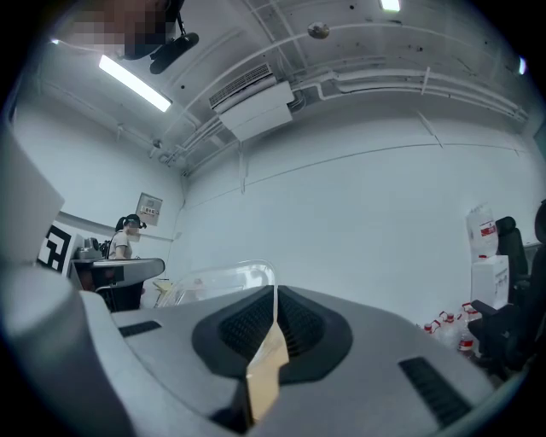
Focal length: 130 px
[request] From the camera's point of view, which is nearer: point [176, 266] or point [182, 122]?
[reply] Going with point [182, 122].
[request] Give me the depth of point [372, 170].
[reply] Looks like 108 cm.
[request] Please report the distance between the lens and point [206, 159].
[reply] Somewhere near 235 cm.
[request] Guess how far point [234, 174] is from the lens.
[reply] Somewhere near 200 cm.
